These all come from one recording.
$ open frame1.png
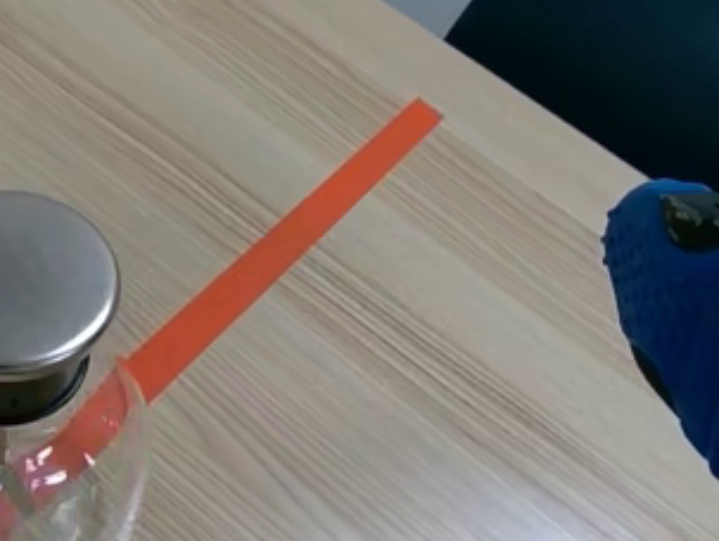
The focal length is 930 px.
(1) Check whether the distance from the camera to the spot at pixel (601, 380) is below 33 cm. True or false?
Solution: False
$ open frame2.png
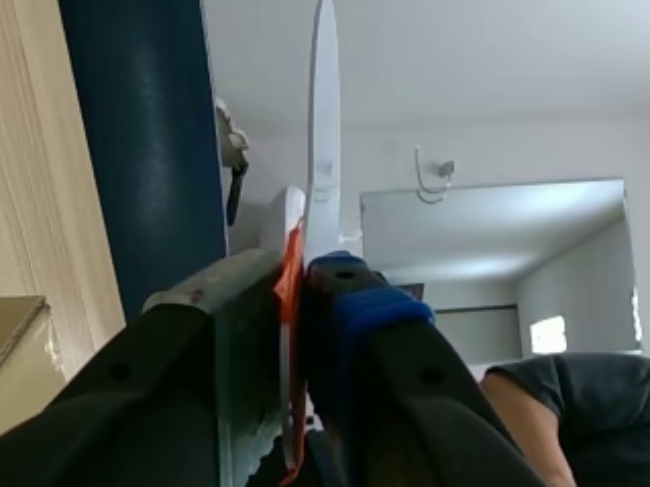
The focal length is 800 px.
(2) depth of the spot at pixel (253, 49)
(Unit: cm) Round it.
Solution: About 230 cm
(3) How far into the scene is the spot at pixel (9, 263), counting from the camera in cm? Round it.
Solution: About 44 cm
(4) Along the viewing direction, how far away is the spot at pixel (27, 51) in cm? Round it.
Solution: About 48 cm
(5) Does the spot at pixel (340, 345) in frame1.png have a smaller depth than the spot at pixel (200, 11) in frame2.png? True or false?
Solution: True
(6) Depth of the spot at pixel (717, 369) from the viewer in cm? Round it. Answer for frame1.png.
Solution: About 9 cm
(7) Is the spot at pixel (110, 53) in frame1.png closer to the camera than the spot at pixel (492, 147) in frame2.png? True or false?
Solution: True
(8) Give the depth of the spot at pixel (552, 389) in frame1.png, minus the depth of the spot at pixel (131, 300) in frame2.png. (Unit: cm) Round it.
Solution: -22 cm
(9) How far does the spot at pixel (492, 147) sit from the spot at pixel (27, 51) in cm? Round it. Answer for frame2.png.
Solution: About 262 cm
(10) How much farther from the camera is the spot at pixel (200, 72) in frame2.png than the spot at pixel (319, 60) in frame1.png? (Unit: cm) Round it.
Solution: 13 cm
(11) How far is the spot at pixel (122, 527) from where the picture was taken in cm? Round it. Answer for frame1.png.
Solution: About 32 cm
